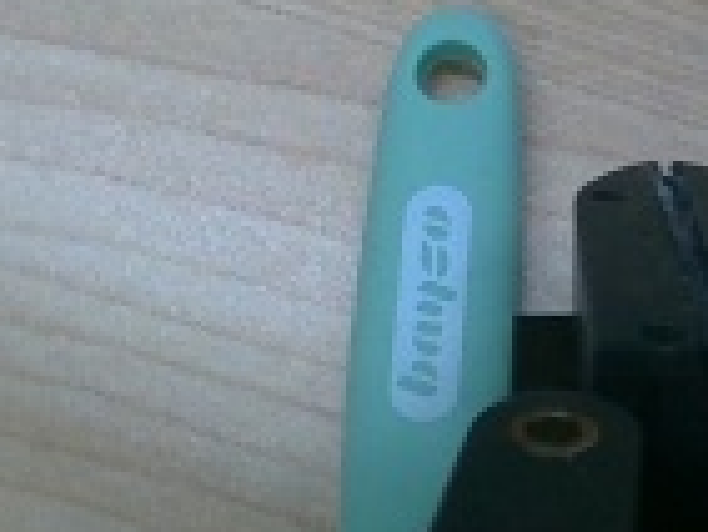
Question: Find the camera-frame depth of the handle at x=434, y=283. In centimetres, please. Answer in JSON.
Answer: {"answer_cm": 11.4}

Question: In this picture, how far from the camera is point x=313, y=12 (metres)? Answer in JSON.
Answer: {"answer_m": 0.134}

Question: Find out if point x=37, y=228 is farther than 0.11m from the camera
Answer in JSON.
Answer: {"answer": true}

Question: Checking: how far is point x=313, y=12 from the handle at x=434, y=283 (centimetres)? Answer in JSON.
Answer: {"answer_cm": 4.0}

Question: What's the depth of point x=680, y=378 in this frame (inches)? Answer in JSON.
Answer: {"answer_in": 2.9}

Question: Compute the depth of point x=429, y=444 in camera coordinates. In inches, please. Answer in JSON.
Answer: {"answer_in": 4.3}

